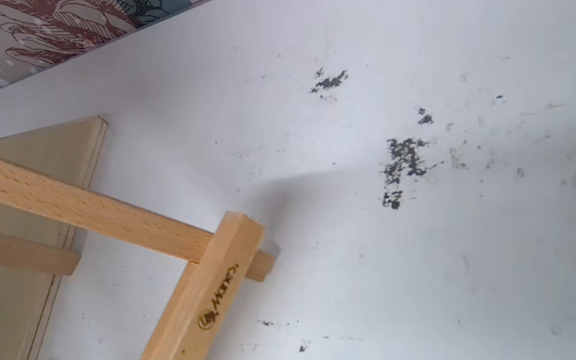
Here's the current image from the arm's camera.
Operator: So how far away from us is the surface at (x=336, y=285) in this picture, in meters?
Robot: about 0.260 meters
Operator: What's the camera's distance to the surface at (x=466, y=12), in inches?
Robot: about 12.2 inches
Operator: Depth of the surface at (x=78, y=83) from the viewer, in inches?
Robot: about 19.5 inches
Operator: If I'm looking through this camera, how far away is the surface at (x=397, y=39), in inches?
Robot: about 12.7 inches
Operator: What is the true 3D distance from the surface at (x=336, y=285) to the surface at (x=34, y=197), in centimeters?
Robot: about 17.6 centimeters
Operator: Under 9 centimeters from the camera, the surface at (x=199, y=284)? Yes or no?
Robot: no
